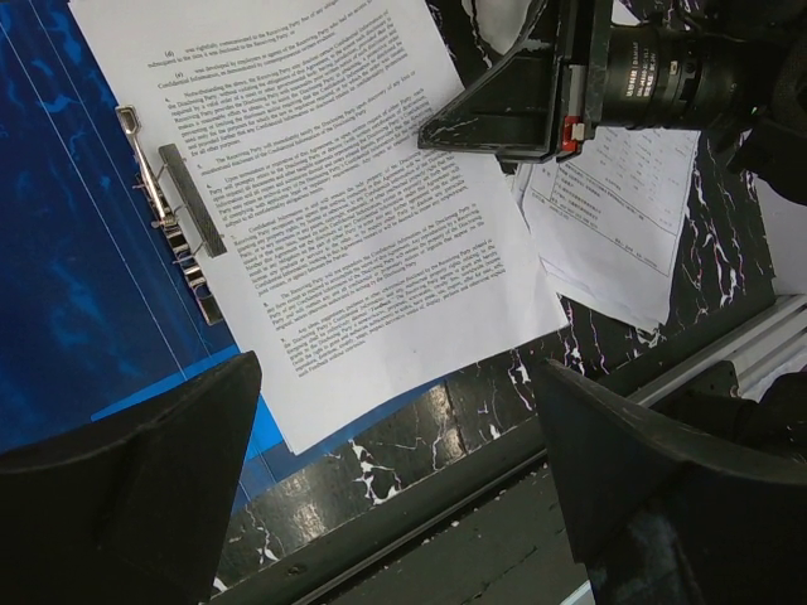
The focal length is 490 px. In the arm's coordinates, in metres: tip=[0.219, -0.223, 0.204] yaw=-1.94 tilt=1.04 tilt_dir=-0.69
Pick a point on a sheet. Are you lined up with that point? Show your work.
Sheet: at (380, 270)
Spot straight below the gripper: (259, 360)
Offset right in the image ≈ 0.084 m
Offset up in the image ≈ 0.066 m
Image right, in the arm's axes = (cos(yaw), sin(yaw)) = (cos(-1.94), sin(-1.94)) = (-0.361, -0.933)
Image up, in the arm's axes = (-sin(yaw), cos(yaw)) = (0.933, -0.361)
Move = offset right × image right + offset up × image up = 0.084 × (-0.361, -0.933) + 0.066 × (0.933, -0.361) = (0.031, -0.102) m
New position = tip + move = (0.219, -0.223) + (0.031, -0.102) = (0.250, -0.325) m
Distance to move = √(0.031² + (-0.102)²) = 0.107 m
Lined up (within 0.02 m)? 0.107 ≥ 0.02, so no
